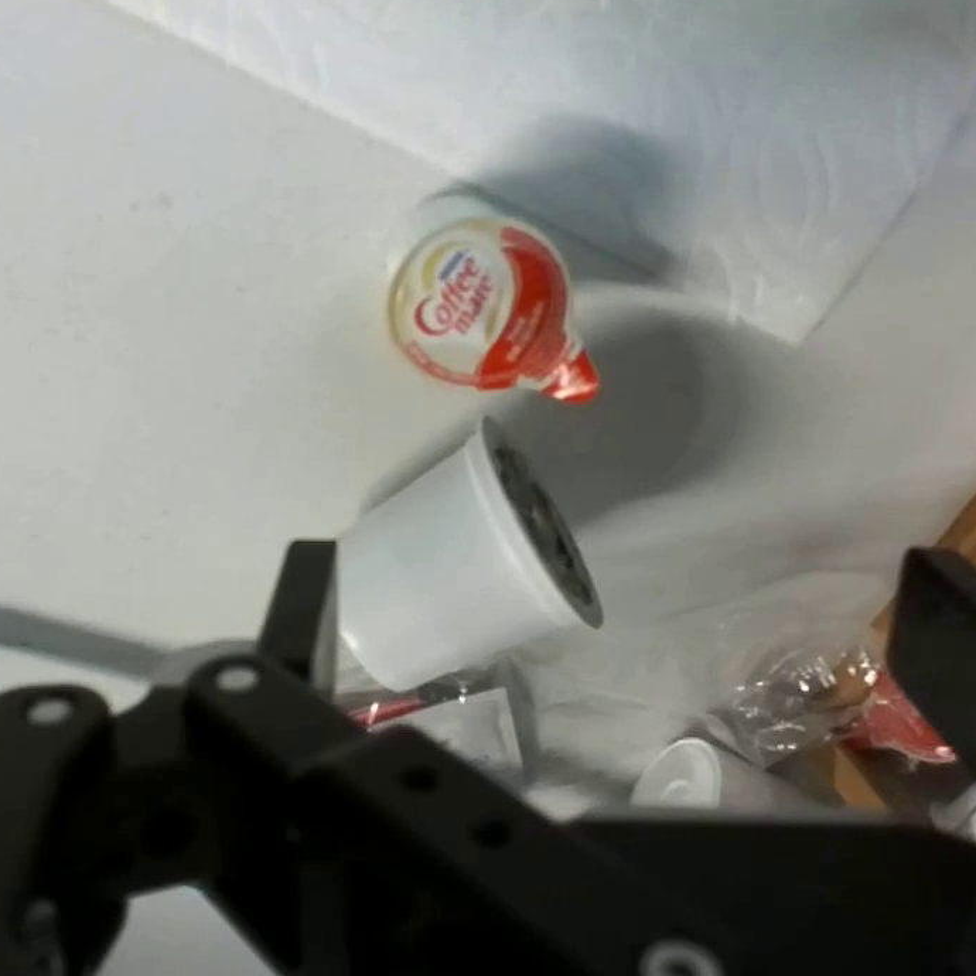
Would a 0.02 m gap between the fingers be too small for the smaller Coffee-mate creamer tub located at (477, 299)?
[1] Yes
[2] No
[1] Yes
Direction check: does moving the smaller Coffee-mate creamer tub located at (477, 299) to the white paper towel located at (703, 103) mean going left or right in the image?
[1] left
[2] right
[2] right
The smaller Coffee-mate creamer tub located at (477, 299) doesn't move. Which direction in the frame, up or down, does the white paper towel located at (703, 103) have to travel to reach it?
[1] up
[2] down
[2] down
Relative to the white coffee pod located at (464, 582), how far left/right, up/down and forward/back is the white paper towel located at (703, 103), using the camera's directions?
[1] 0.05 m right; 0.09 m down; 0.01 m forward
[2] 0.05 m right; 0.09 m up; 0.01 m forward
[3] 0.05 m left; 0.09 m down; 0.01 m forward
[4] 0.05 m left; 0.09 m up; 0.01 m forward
[2] 0.05 m right; 0.09 m up; 0.01 m forward
